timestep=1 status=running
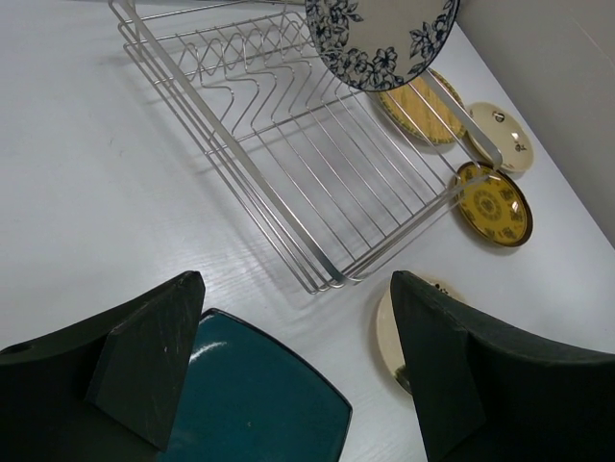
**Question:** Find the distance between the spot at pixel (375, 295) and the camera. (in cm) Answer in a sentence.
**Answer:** The spot at pixel (375, 295) lies at roughly 44.7 centimetres from the camera.

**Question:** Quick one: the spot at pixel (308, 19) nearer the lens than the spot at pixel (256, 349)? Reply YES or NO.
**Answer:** NO

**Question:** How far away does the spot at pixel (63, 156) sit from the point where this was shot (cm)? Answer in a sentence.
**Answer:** In this image, the depth of the spot at pixel (63, 156) is roughly 37.7 centimetres.

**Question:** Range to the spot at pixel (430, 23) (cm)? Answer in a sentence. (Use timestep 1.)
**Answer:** Seen from the camera, the spot at pixel (430, 23) lies at a depth of 40.8 centimetres.

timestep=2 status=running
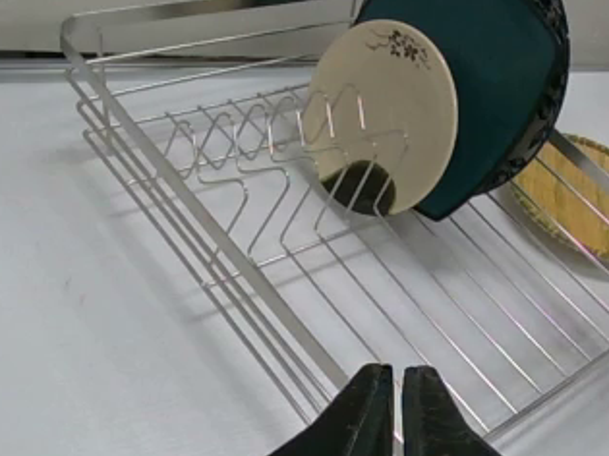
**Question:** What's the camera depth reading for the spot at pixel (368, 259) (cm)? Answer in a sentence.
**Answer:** The spot at pixel (368, 259) lies at roughly 59.8 centimetres from the camera.

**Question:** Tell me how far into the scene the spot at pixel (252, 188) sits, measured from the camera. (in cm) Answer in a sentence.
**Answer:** The z-distance from the camera to the spot at pixel (252, 188) is 62.9 centimetres.

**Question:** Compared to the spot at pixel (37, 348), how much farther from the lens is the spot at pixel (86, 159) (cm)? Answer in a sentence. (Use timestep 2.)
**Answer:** The spot at pixel (86, 159) is farther from the camera than the spot at pixel (37, 348) by 12.7 centimetres.

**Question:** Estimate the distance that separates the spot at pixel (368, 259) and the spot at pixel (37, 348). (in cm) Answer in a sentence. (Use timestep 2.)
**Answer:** In the real scene, the spot at pixel (368, 259) and the spot at pixel (37, 348) are separated by 24.5 centimetres, point to point.

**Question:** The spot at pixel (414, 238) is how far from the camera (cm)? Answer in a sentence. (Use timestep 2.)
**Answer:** Seen from the camera, the spot at pixel (414, 238) lies at a depth of 62.9 centimetres.

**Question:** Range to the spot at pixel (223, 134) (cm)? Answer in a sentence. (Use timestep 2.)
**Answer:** The spot at pixel (223, 134) has a depth from the camera of 66.9 centimetres.

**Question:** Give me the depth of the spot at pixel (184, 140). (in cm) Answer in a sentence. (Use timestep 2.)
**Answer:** The spot at pixel (184, 140) appears at a camera distance of 65.4 centimetres.

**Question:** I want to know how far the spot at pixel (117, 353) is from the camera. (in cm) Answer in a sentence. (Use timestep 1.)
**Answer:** The spot at pixel (117, 353) is at a depth of 8.6 centimetres.

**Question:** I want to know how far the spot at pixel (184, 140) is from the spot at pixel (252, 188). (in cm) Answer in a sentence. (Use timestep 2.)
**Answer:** The distance separating the spot at pixel (184, 140) and the spot at pixel (252, 188) is roughly 7.3 centimetres.

